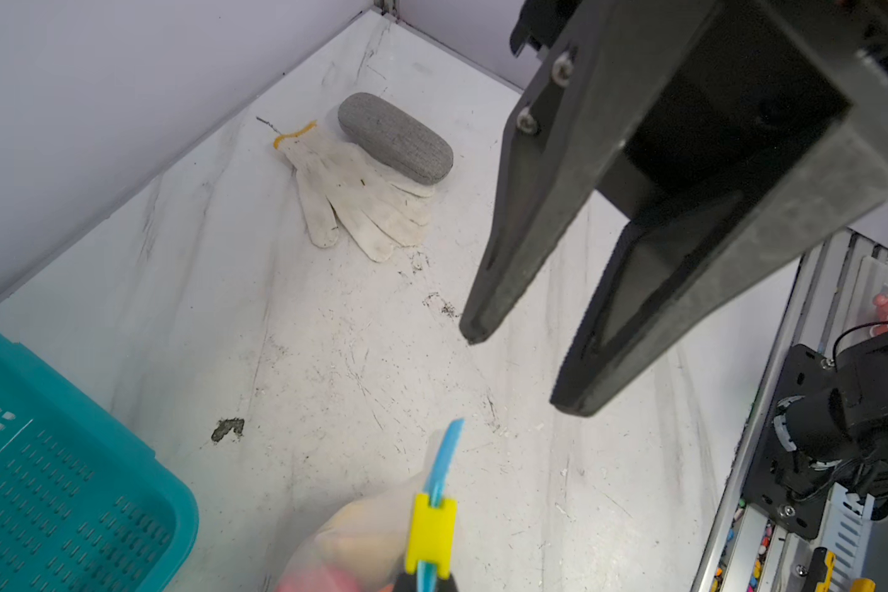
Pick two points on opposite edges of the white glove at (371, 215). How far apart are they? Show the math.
Physical span ≈ 17.4 cm
Edge pixels: (295, 172), (420, 242)
Apparent span = √((420 - 295)² + (242 - 172)²) = 143 px
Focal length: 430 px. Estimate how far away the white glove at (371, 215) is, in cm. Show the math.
Distance from the camera = focal length × physical span / apparent span = 430 × 17.4 / 143 = 52.3 cm
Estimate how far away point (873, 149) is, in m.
0.088
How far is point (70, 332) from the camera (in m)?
0.431
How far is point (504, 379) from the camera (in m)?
0.451
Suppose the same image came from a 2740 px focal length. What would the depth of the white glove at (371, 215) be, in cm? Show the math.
Distance from the camera = focal length × physical span / apparent span = 2740 × 17.4 / 143 = 333.4 cm
